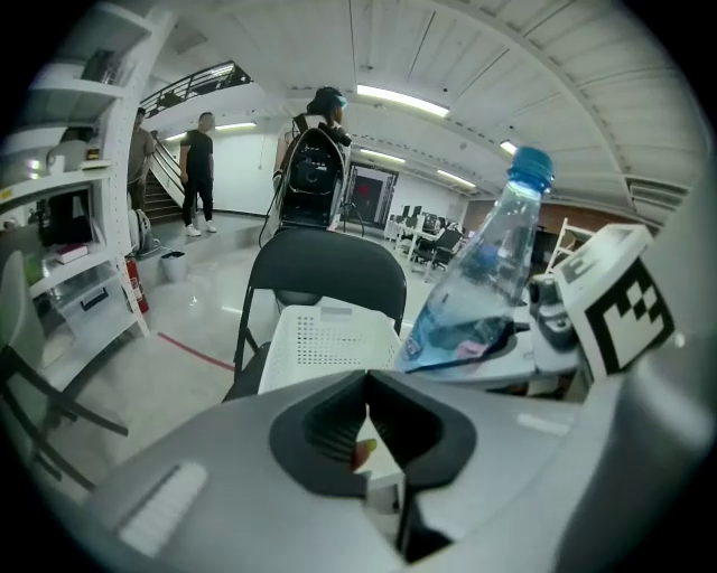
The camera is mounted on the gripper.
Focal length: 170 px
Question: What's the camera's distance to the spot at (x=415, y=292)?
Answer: ~2.264 meters

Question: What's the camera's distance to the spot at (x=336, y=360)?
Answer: ~0.474 meters

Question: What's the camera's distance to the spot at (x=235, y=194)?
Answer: ~3.417 meters

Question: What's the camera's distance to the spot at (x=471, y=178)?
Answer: ~4.025 meters

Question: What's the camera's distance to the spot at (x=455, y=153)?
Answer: ~3.174 meters

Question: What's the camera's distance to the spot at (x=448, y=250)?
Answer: ~2.576 meters

